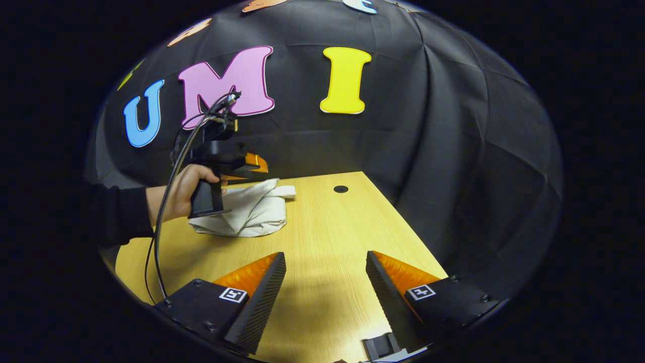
What's the depth of the surface at (x=323, y=270) in this frame? Answer in a sentence.
It's 11.5 inches away.
Is distance camera to the surface at (x=198, y=194) smaller than 20 inches? Return a boolean.
true
Say which is nearer to the lens: the surface at (x=345, y=90) or the surface at (x=267, y=247). Answer in a sentence.
The surface at (x=267, y=247) is in front.
How far does the surface at (x=345, y=105) lie from the point of view of this shot? Answer in a sentence.
The depth is 19.7 inches.
What distance is the surface at (x=321, y=304) from the camera at? Answer in a sentence.
That's 8.5 inches.
